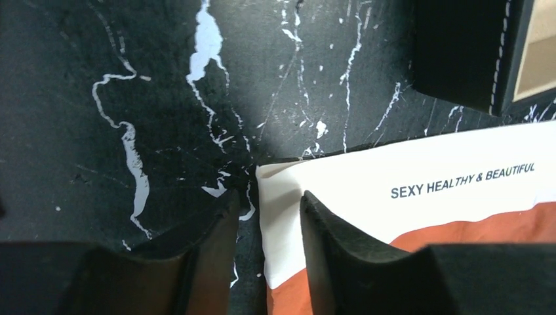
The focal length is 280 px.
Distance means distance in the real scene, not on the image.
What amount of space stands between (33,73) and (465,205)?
263 millimetres

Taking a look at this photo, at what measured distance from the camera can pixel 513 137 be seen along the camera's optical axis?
0.191 metres

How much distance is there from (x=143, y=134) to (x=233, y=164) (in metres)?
0.043

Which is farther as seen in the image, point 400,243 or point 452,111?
point 400,243

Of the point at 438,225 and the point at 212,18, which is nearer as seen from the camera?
the point at 212,18

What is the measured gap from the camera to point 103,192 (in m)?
0.130

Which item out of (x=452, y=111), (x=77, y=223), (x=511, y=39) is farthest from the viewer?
(x=452, y=111)

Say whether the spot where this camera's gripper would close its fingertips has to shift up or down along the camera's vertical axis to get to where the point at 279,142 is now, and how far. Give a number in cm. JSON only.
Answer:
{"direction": "up", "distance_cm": 2.7}

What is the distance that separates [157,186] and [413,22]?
0.147 metres

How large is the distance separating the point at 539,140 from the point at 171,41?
250 millimetres

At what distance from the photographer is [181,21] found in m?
0.110

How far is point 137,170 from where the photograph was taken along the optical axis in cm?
13.0

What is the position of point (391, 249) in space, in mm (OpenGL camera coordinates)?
(31, -23, -73)

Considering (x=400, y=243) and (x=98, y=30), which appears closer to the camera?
(x=98, y=30)

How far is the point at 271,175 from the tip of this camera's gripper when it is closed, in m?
0.010

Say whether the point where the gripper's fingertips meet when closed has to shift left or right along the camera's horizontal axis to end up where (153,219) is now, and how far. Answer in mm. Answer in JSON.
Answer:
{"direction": "left", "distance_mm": 58}

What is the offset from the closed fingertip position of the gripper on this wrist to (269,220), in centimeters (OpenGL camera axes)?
(0.0, -1.7, -1.4)

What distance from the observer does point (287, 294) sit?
0.630 feet

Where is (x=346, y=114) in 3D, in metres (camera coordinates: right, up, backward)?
(0.038, 0.024, -0.148)

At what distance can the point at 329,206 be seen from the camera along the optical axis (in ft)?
0.562

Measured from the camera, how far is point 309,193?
0.439 ft

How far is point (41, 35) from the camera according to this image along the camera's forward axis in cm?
10.0

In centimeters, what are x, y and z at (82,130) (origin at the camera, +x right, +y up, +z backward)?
(-7.9, 1.2, -11.7)

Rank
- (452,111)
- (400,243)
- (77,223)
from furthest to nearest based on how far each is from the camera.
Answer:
(400,243) → (452,111) → (77,223)

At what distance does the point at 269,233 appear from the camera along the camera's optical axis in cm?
16.8

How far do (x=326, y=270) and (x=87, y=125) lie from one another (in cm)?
10.9
